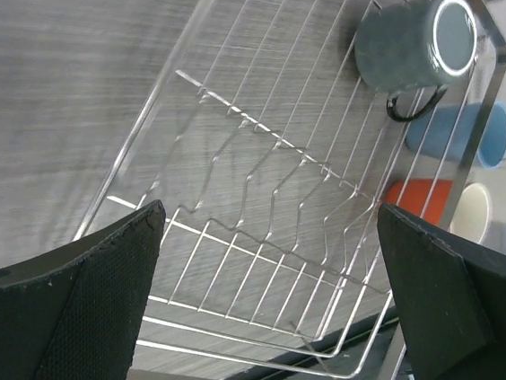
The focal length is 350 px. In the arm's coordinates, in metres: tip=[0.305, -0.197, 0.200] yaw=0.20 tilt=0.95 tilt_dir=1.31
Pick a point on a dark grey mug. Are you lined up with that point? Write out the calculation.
Dark grey mug: pixel (418, 43)
Spot straight below the gripper: (163, 175)
Gap right in the picture ≈ 0.193 m
Gap up in the picture ≈ 0.116 m
Picture right, in the arm's axes = (cos(yaw), sin(yaw)) = (cos(0.20), sin(0.20)) = (0.980, 0.199)
Picture up, in the arm's axes = (-sin(yaw), cos(yaw)) = (-0.199, 0.980)
Move = gap right × picture right + gap up × picture up = 0.193 × (0.980, 0.199) + 0.116 × (-0.199, 0.980) = (0.166, 0.152) m
New position = tip + move = (0.305, -0.197) + (0.166, 0.152) = (0.471, -0.045) m
Distance to move = √(0.166² + 0.152²) = 0.225 m
Lined up (within 0.02 m)? 0.225 ≥ 0.02, so no
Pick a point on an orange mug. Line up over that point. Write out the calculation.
Orange mug: pixel (418, 187)
Spot straight below the gripper: (163, 175)
Gap right in the picture ≈ 0.300 m
Gap up in the picture ≈ -0.026 m
Picture right, in the arm's axes = (cos(yaw), sin(yaw)) = (cos(0.20), sin(0.20)) = (0.980, 0.199)
Picture up, in the arm's axes = (-sin(yaw), cos(yaw)) = (-0.199, 0.980)
Move = gap right × picture right + gap up × picture up = 0.300 × (0.980, 0.199) + (-0.026) × (-0.199, 0.980) = (0.299, 0.034) m
New position = tip + move = (0.305, -0.197) + (0.299, 0.034) = (0.604, -0.163) m
Distance to move = √(0.299² + 0.034²) = 0.301 m
Lined up before moving (within 0.02 m)? 0.301 ≥ 0.02, so no
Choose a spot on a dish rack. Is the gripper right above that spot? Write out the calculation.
Dish rack: pixel (266, 148)
Spot straight below the gripper: (163, 175)
Gap right in the picture ≈ 0.103 m
Gap up in the picture ≈ 0.023 m
Picture right, in the arm's axes = (cos(yaw), sin(yaw)) = (cos(0.20), sin(0.20)) = (0.980, 0.199)
Picture up, in the arm's axes = (-sin(yaw), cos(yaw)) = (-0.199, 0.980)
Move = gap right × picture right + gap up × picture up = 0.103 × (0.980, 0.199) + 0.023 × (-0.199, 0.980) = (0.096, 0.043) m
New position = tip + move = (0.305, -0.197) + (0.096, 0.043) = (0.401, -0.154) m
Distance to move = √(0.096² + 0.043²) = 0.105 m
Lined up (within 0.02 m)? 0.105 ≥ 0.02, so no
